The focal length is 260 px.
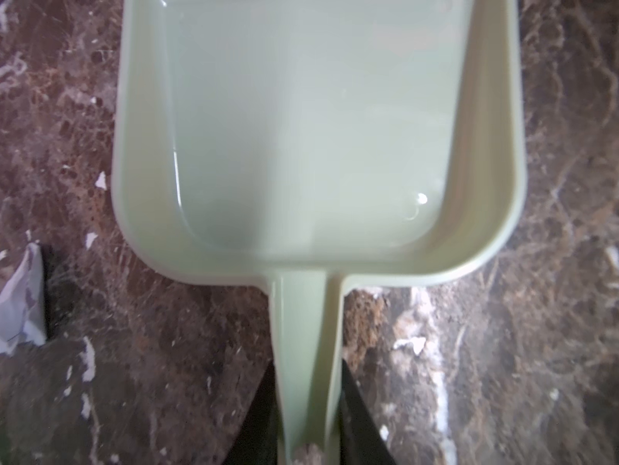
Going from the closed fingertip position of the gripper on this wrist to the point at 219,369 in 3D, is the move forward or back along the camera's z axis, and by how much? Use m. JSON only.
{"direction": "forward", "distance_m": 0.030}

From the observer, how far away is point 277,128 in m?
0.10

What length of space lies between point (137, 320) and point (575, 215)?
199 millimetres

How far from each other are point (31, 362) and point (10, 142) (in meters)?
0.11

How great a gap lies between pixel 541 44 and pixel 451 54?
0.151 feet

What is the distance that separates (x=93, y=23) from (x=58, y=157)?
0.218 ft

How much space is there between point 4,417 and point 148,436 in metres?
0.09

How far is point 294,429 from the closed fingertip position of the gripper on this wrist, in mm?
25

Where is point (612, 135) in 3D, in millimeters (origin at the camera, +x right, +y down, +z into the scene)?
(119, -36, 102)

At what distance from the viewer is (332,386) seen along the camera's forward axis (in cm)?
7.1

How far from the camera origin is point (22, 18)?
5.26 inches

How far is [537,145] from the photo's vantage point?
0.11 metres

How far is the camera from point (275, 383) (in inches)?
3.33

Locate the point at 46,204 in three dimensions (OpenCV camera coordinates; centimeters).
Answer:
(-13.8, -1.4, 13.5)

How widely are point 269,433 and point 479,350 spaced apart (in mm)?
92

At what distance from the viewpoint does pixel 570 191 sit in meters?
0.10

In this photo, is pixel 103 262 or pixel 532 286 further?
pixel 103 262

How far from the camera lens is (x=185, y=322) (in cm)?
12.7

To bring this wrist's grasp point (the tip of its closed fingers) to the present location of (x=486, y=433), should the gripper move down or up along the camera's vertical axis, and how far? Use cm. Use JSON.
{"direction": "down", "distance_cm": 3.0}

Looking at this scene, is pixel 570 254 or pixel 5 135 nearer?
pixel 570 254

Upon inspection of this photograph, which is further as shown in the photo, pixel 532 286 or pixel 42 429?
pixel 42 429

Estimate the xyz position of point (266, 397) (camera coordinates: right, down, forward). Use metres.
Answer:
(-0.013, 0.046, 0.079)

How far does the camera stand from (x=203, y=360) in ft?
0.41

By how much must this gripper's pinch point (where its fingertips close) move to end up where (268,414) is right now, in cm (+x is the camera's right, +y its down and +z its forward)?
(-1.0, -0.2, -2.3)

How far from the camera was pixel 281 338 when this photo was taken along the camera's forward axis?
0.235 ft
